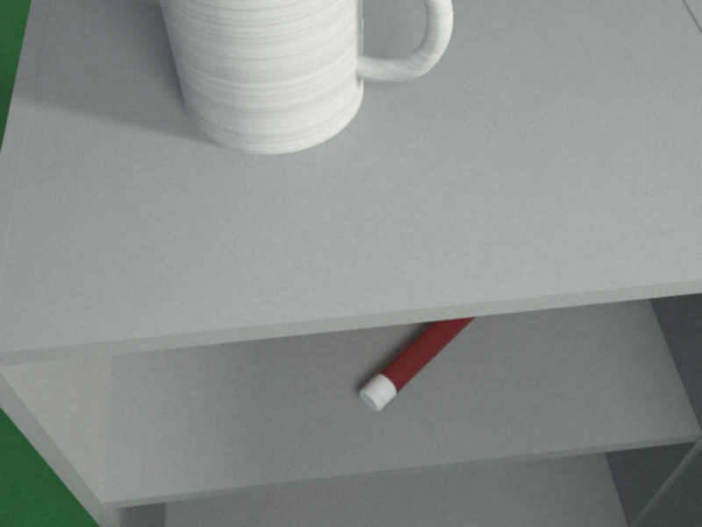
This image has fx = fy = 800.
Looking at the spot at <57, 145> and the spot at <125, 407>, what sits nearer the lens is the spot at <57, 145>.
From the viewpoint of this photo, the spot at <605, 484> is 553 millimetres away.
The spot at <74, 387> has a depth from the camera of 374 millimetres.
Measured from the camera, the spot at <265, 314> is 287 millimetres away.
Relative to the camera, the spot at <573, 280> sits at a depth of 294 millimetres.
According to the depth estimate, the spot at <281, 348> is 450 millimetres from the camera.
